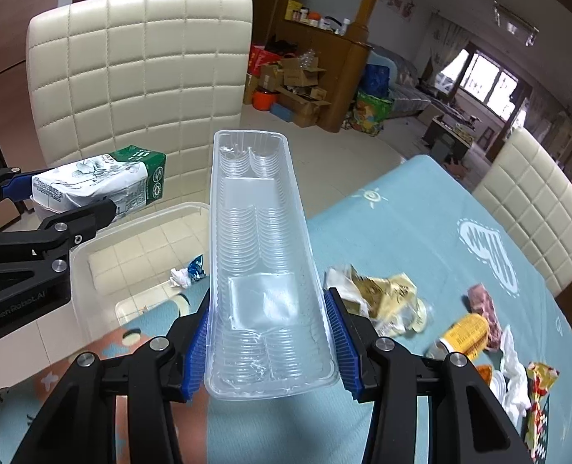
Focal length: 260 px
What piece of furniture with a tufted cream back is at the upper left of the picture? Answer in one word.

Chair

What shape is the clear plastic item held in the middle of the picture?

It is a long, shallow rectangle with rounded corners.

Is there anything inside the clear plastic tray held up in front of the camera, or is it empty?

It's empty.

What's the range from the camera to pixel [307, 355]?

Judging by eye, pixel [307, 355] is 10.7 centimeters from the camera.

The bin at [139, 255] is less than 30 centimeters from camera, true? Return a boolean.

false

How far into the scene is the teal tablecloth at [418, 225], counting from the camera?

The camera sees the teal tablecloth at [418, 225] at a depth of 29.3 centimeters.

